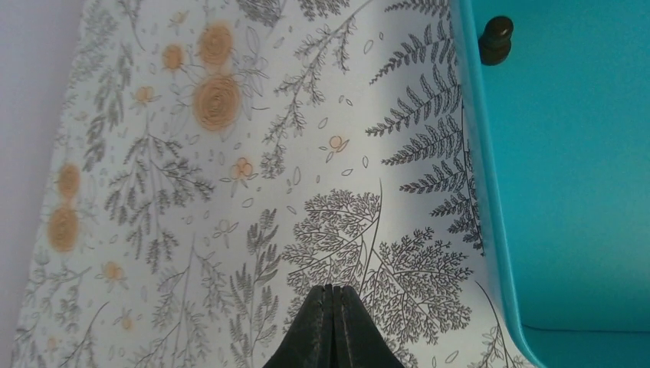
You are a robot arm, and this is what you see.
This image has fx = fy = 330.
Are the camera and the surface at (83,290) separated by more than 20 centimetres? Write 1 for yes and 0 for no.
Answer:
1
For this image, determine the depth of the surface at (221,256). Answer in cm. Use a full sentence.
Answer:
The distance from the camera to the surface at (221,256) is 22.2 centimetres.
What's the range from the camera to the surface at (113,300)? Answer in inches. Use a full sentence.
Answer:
Seen from the camera, the surface at (113,300) lies at a depth of 10.0 inches.
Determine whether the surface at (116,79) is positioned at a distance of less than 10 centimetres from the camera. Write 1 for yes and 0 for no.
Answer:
0
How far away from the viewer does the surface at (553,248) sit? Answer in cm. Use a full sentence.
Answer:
The range from the camera to the surface at (553,248) is 15.6 centimetres.
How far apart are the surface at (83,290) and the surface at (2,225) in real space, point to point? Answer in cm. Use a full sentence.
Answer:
A string stretched from the surface at (83,290) to the surface at (2,225) would measure 9.1 centimetres.
